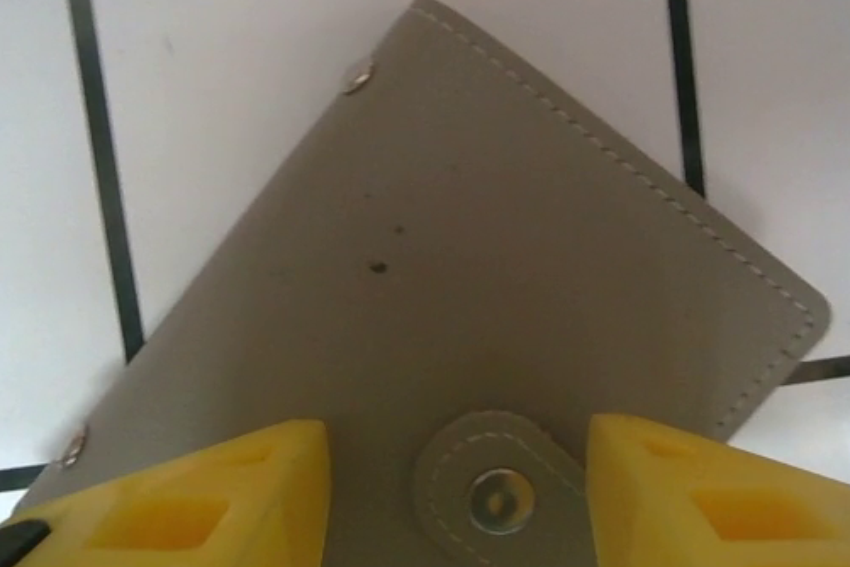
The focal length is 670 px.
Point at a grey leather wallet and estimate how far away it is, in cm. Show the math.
Pixel: (462, 250)
Endpoints: (223, 243), (586, 528)
Apparent size = sqrt((586 - 223)**2 + (528 - 243)**2) = 462 px
Actual size ~ 6.8 cm
Distance from the camera = focal length * actual size / apparent size = 670 * 6.8 / 462 = 9.9 cm
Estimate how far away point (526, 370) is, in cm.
9.7
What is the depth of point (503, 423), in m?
0.10
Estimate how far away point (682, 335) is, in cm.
9.8
